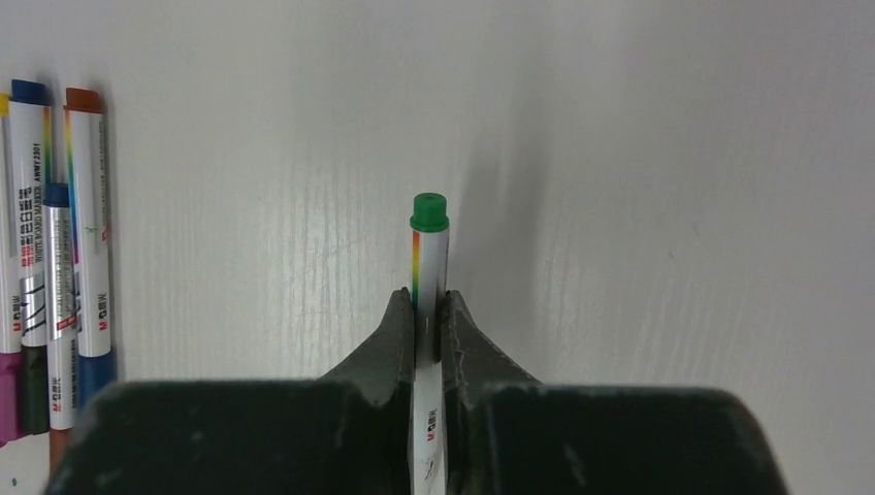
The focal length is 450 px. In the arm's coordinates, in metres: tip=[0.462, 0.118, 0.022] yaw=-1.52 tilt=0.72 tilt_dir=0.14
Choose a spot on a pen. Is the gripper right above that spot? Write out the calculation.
Pen: pixel (429, 270)
Where the gripper would land: (434, 288)
Error right in the picture ≈ 0.002 m
Error up in the picture ≈ 0.015 m
Picture right, in the arm's axes = (cos(yaw), sin(yaw)) = (cos(-1.52), sin(-1.52)) = (0.051, -0.999)
Picture up, in the arm's axes = (-sin(yaw), cos(yaw)) = (0.999, 0.051)
Move = error right · picture right + error up · picture up = 0.002 · (0.051, -0.999) + 0.015 · (0.999, 0.051) = (0.015, -0.001) m
Target = tip + move = (0.462, 0.118) + (0.015, -0.001) = (0.477, 0.117) m
Distance to move = √(0.015² + (-0.001)²) = 0.015 m
Lined up (within 0.02 m)? 0.015 < 0.02, so yes
